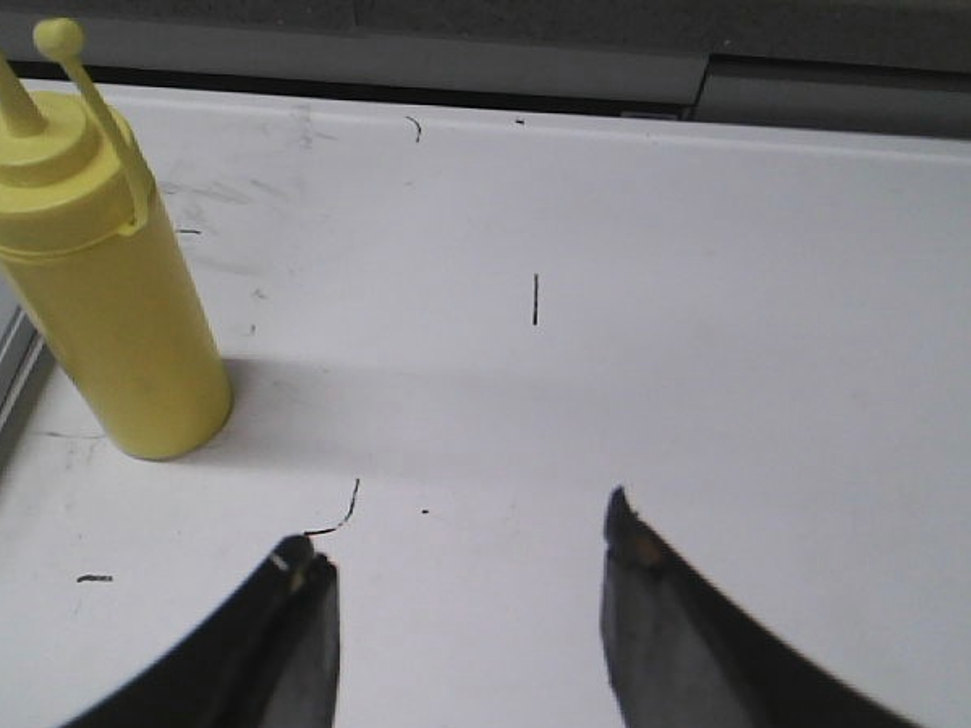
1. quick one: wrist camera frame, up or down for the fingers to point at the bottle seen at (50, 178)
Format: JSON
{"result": "up"}
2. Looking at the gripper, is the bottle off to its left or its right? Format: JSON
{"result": "left"}
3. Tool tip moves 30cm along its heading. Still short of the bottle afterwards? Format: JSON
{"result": false}
